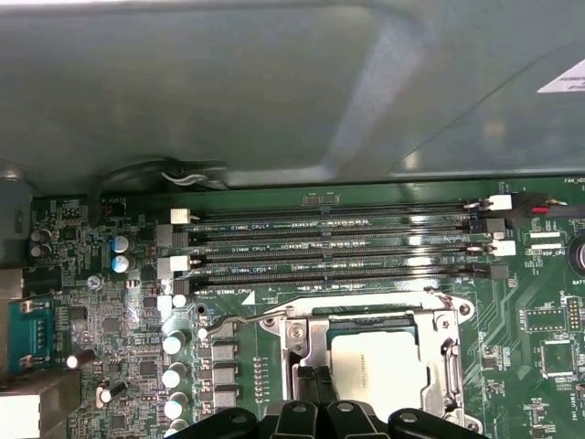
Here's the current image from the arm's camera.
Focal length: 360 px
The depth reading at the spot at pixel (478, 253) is 0.167 m.
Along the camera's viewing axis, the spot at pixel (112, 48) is 0.061 m out.
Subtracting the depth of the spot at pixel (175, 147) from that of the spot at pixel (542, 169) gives 0.050 m.
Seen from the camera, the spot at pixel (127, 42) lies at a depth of 0.059 m.
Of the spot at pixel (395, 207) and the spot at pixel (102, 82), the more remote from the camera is the spot at pixel (395, 207).
